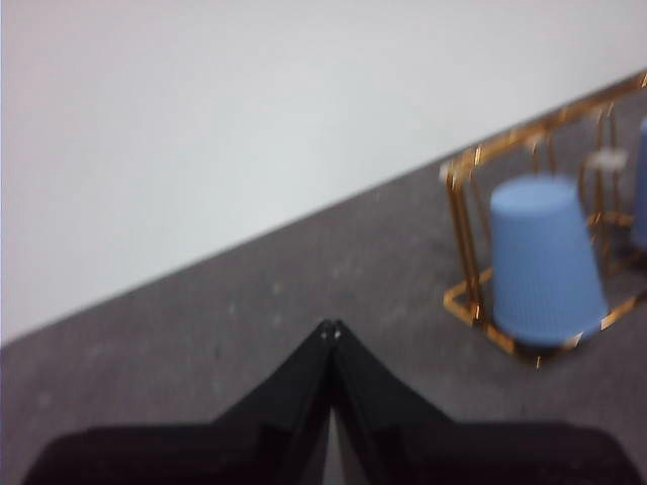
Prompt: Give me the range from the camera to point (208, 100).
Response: About 702 millimeters

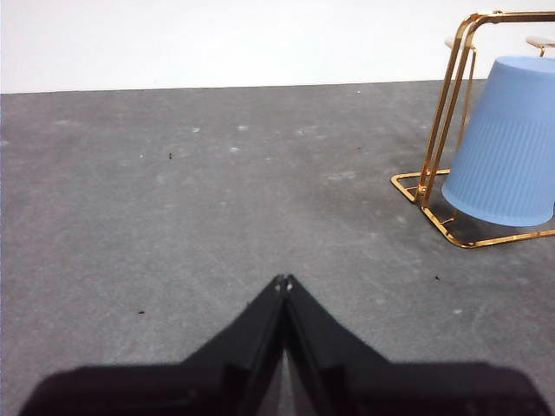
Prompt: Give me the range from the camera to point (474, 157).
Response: About 304 millimeters

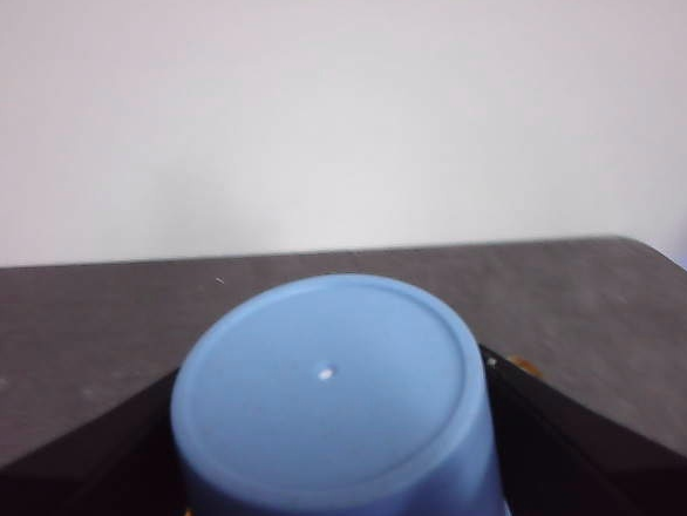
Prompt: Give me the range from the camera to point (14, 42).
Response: About 561 millimeters

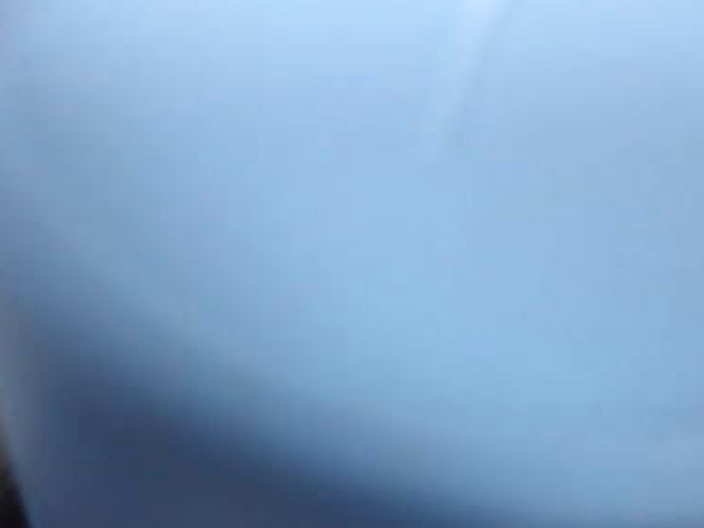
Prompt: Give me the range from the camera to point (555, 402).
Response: About 215 millimeters

